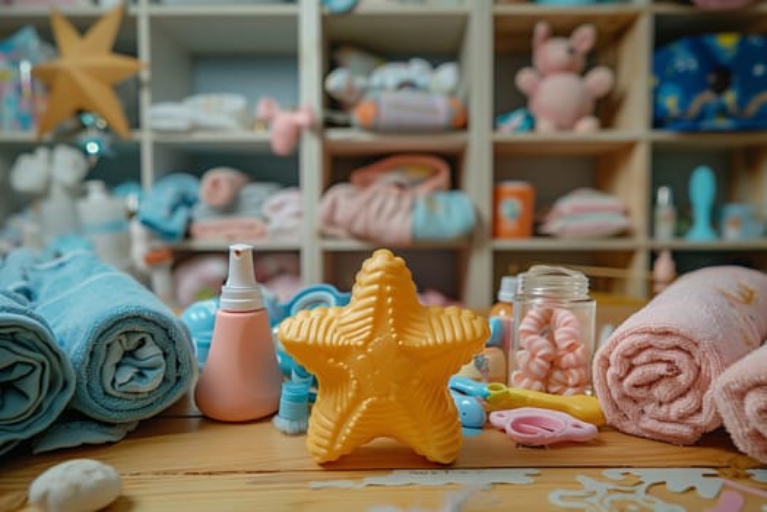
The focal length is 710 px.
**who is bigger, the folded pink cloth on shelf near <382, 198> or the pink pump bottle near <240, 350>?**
folded pink cloth on shelf

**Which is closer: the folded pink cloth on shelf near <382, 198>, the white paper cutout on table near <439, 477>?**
white paper cutout on table

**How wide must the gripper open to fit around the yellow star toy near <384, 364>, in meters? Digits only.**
0.127

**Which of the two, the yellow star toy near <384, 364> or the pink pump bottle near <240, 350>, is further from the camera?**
pink pump bottle

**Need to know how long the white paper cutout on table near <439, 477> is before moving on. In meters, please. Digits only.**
0.150

